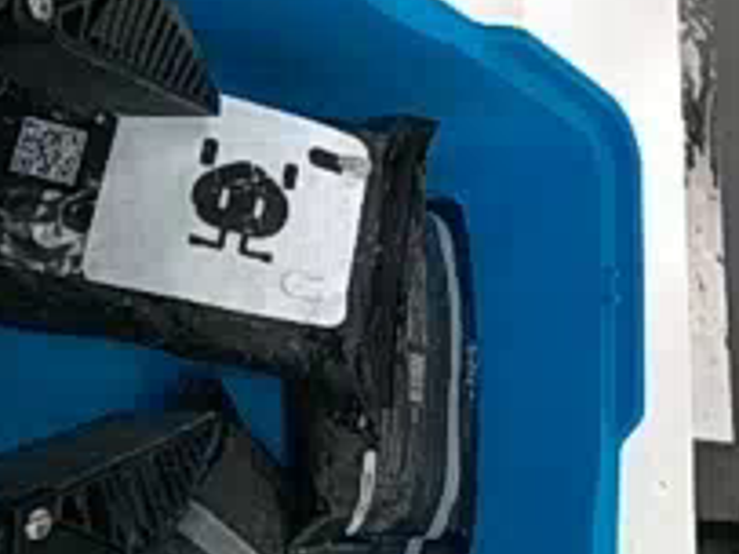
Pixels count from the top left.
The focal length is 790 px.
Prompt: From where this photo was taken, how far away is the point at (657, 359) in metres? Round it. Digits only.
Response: 0.41

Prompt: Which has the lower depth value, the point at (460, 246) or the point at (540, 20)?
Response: point at (460, 246)

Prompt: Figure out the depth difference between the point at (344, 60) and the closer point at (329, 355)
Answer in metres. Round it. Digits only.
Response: 0.04

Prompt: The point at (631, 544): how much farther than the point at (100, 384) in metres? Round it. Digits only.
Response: 0.14

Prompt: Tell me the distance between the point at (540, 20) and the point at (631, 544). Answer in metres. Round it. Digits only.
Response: 0.27

